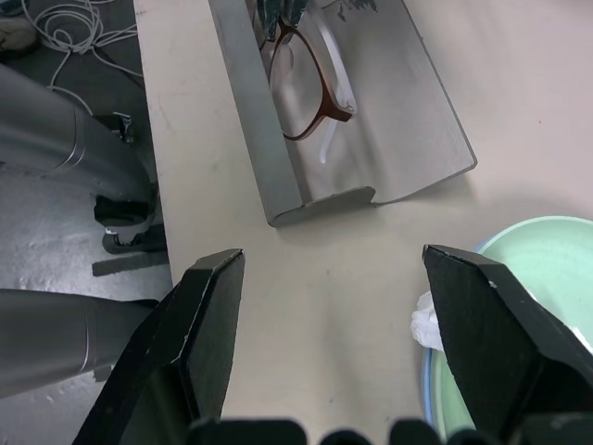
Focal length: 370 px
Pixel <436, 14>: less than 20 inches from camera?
yes
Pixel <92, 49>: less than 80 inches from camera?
yes
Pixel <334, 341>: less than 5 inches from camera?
no
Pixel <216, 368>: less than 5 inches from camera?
yes
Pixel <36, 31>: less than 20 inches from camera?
no
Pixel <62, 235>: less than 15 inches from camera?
no
